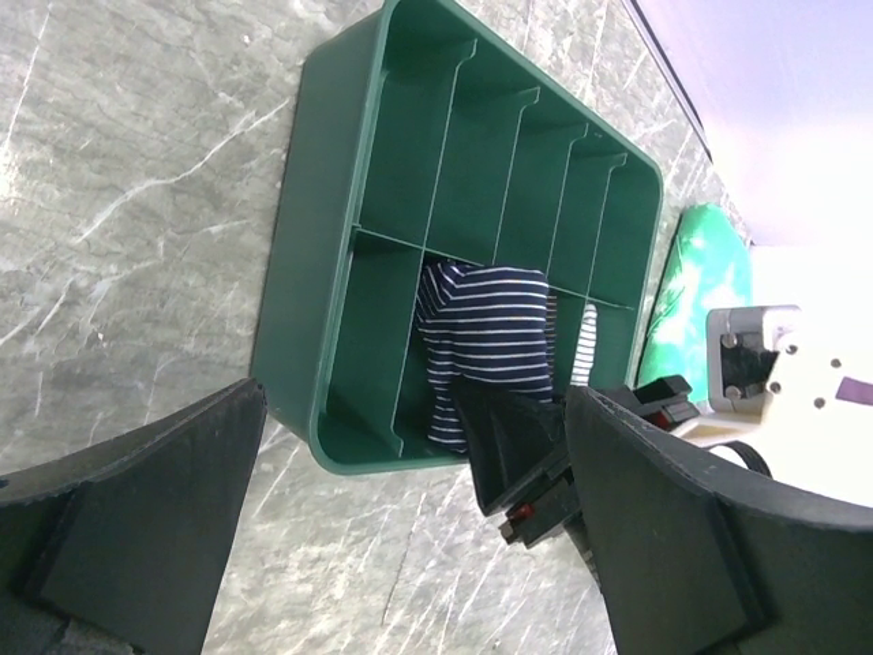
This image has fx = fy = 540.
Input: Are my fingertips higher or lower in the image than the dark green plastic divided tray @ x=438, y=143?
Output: lower
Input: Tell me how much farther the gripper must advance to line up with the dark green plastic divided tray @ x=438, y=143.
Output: 18.3 centimeters
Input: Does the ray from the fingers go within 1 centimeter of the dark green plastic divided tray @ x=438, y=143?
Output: no
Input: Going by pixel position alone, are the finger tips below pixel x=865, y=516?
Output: no
